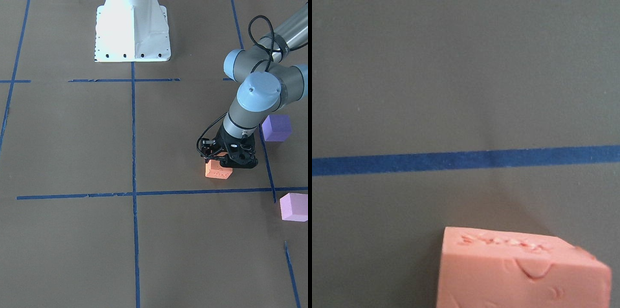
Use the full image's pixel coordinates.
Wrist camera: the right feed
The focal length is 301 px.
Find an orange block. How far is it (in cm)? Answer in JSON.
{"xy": [520, 271], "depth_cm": 11.5}
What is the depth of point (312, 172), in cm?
16.2
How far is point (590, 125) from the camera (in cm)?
17.5
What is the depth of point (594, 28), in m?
0.180
